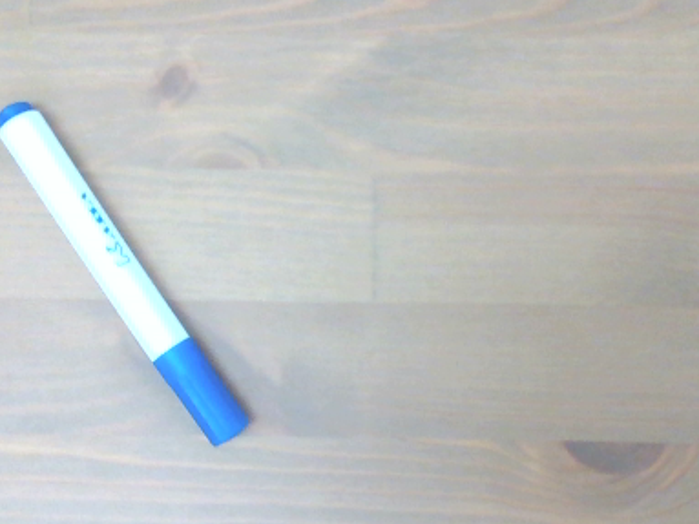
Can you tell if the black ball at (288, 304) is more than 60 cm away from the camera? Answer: I can't answer that: there isn't a black ball in the photo.
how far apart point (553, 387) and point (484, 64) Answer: approximately 11.4 cm
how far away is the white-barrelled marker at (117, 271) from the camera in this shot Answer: approximately 36.3 cm
